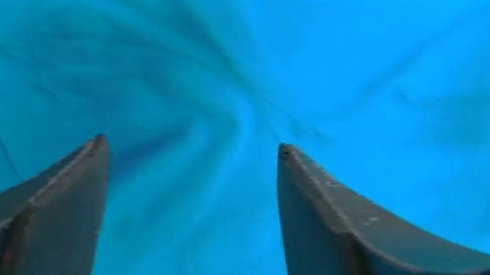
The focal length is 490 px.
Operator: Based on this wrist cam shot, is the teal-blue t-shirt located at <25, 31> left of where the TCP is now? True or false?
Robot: True.
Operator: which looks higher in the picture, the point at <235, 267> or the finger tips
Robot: The finger tips.
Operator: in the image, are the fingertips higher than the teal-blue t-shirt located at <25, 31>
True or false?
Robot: False.
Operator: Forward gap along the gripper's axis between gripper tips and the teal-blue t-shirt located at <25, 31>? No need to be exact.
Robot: 0.08 metres.
